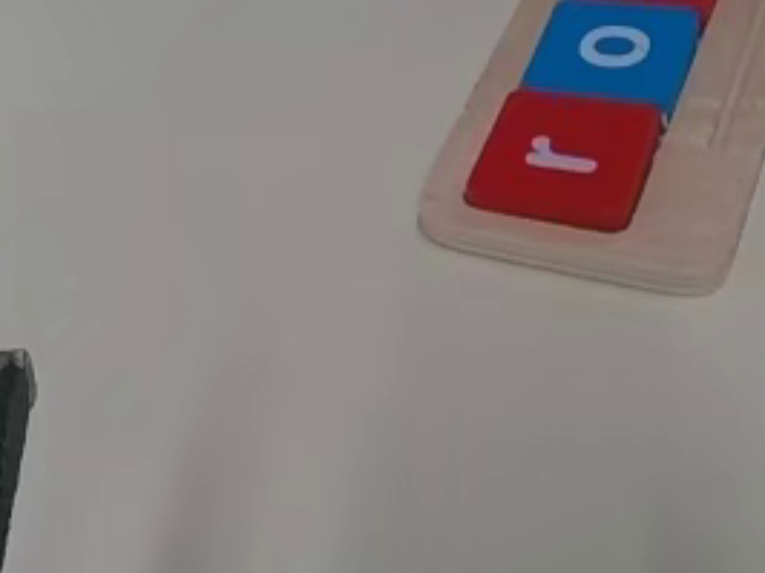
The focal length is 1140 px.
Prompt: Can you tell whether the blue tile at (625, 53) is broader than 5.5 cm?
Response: nope

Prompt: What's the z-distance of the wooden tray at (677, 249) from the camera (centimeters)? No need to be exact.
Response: approx. 19 cm

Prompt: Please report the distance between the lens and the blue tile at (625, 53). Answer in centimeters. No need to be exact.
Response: approx. 22 cm

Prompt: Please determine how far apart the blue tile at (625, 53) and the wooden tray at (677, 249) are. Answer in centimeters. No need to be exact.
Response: approx. 5 cm

